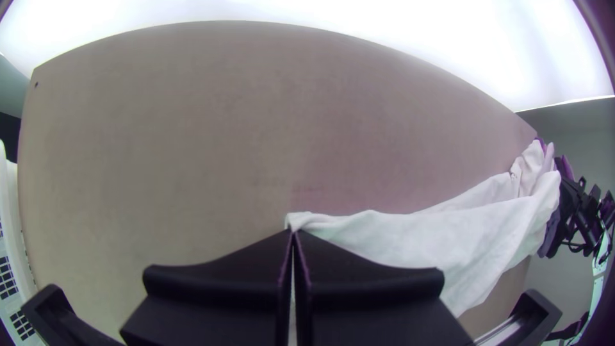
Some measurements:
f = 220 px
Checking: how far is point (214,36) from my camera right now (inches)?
about 5.8 inches
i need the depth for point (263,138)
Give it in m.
about 0.159 meters
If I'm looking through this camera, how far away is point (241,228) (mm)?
about 154 millimeters
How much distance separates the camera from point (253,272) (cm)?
about 5.1 centimeters
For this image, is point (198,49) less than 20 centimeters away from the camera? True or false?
true
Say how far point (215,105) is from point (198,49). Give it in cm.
about 5.4 centimeters
